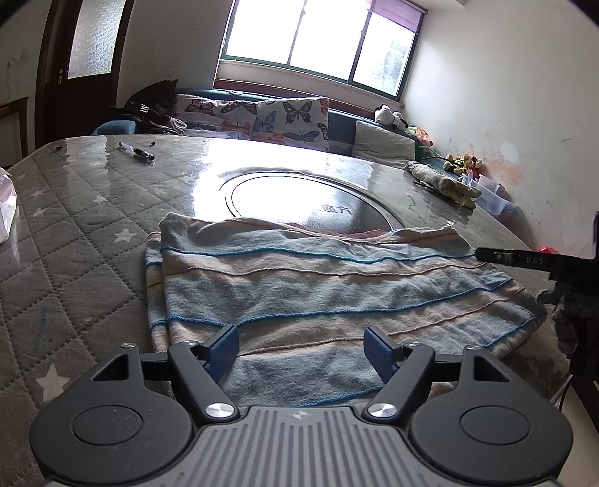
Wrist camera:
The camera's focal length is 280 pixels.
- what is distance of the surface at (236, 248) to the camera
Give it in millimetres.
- 224 mm, roughly.
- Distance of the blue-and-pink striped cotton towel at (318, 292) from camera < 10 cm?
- Nope
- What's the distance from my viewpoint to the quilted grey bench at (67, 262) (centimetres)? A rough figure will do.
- The quilted grey bench at (67, 262) sits about 18 cm away.
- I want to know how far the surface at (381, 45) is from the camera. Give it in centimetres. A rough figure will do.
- Looks like 237 cm.
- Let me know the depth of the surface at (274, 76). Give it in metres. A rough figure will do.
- Depth: 2.28 m.
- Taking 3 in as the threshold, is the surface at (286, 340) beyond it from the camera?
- Yep
